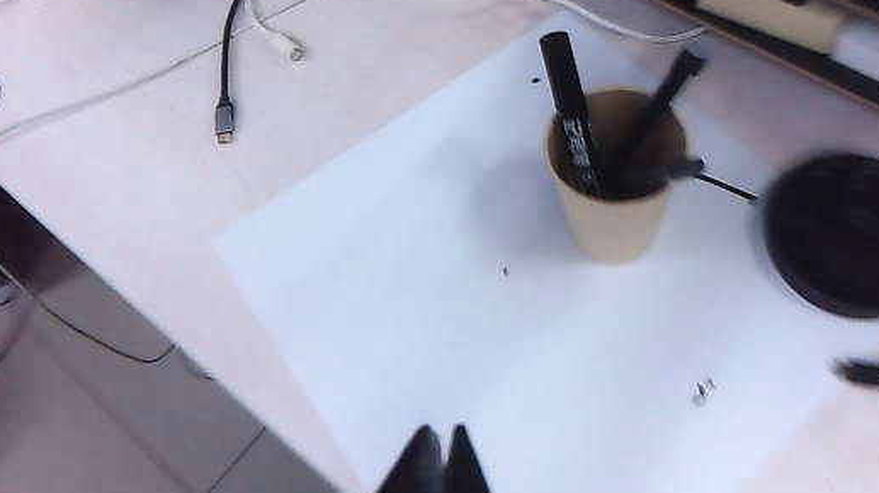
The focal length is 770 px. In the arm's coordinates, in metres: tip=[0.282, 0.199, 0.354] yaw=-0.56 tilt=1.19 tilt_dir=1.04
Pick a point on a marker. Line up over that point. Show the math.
Marker: pixel (570, 136)
Going straight down, the gripper lands: below the picture
Gap right in the picture ≈ 0.014 m
Gap up in the picture ≈ 0.217 m
Picture right, in the arm's axes = (cos(yaw), sin(yaw)) = (cos(-0.56), sin(-0.56)) = (0.847, -0.531)
Picture up, in the arm's axes = (-sin(yaw), cos(yaw)) = (0.531, 0.847)
Move = gap right × picture right + gap up × picture up = 0.014 × (0.847, -0.531) + 0.217 × (0.531, 0.847) = (0.127, 0.176) m
Goal = tip + move = (0.282, 0.199) + (0.127, 0.176) = (0.409, 0.375) m
Distance to move = √(0.127² + 0.176²) = 0.217 m
Lined up before moving (within 0.02 m)? 0.217 ≥ 0.02, so no
